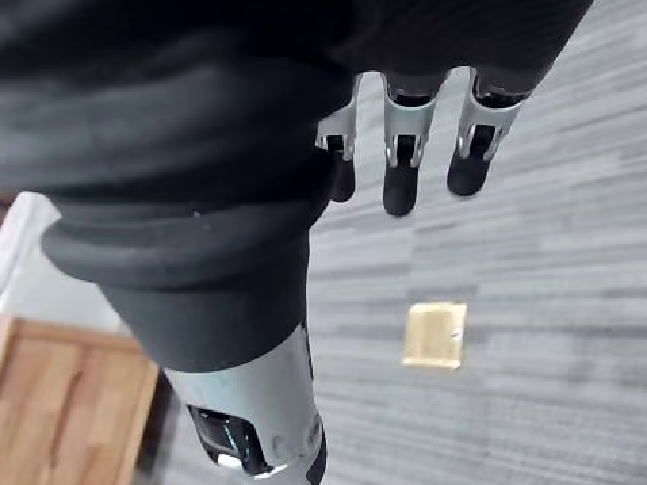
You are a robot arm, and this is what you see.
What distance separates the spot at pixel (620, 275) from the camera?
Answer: 53.1 centimetres
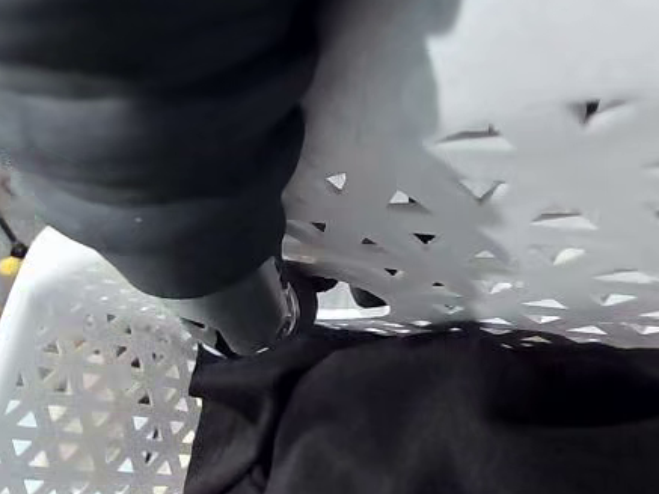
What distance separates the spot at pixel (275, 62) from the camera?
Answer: 5.2 centimetres
